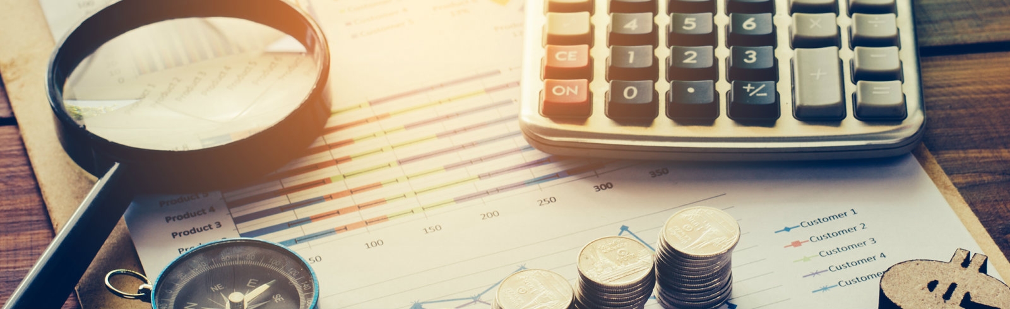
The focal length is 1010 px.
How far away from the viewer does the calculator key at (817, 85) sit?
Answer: The depth is 30.5 centimetres.
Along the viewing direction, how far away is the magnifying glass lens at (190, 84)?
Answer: 33.3 centimetres from the camera.
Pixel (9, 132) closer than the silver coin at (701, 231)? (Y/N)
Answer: N.
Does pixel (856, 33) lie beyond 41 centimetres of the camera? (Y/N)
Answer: N.
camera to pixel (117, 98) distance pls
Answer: Around 32.5 centimetres.
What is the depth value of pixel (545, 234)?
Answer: Close to 29.7 centimetres.
